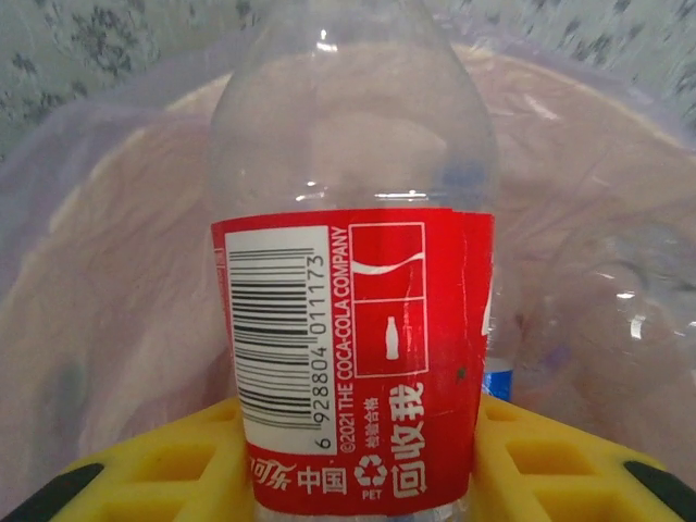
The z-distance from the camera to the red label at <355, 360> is 6.0 centimetres.
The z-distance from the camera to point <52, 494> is 5.7 centimetres.
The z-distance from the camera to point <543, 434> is 7.0 centimetres.
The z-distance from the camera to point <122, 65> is 29.0 centimetres.
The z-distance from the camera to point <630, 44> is 32.5 centimetres.
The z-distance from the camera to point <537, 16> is 29.5 centimetres.
